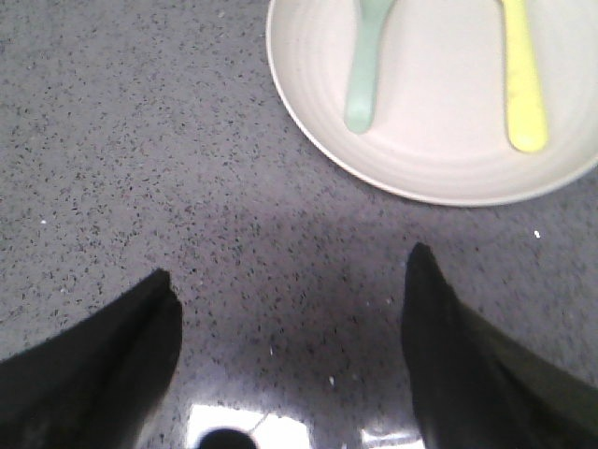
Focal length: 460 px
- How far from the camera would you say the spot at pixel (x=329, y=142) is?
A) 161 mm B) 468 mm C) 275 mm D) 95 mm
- C
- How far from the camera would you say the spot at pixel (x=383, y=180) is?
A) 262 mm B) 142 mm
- A
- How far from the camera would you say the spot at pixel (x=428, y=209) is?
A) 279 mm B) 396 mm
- A
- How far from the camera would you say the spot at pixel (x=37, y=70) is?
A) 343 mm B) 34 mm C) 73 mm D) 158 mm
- A
